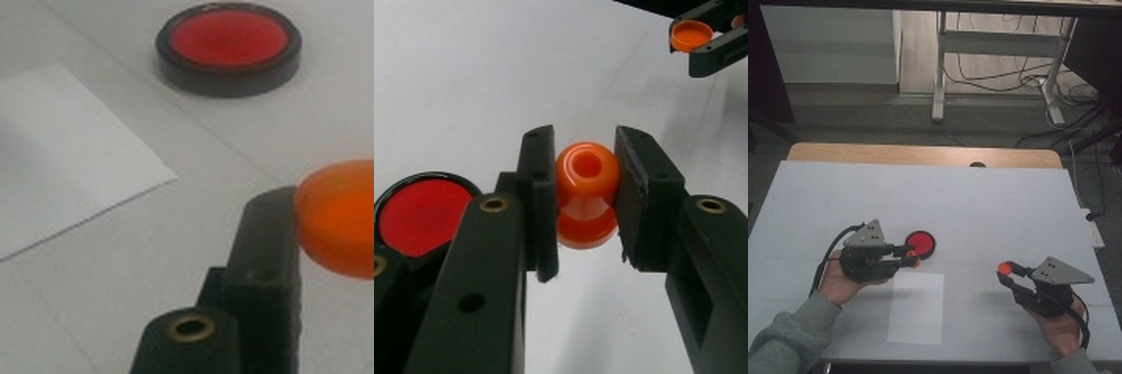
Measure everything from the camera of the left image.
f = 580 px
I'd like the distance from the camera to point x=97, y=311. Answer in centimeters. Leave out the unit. 19
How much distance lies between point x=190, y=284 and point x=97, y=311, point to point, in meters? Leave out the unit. 0.03
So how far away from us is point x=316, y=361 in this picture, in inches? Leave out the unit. 7
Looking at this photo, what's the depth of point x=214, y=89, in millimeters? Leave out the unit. 264
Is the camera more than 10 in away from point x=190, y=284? nope
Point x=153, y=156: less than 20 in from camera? yep
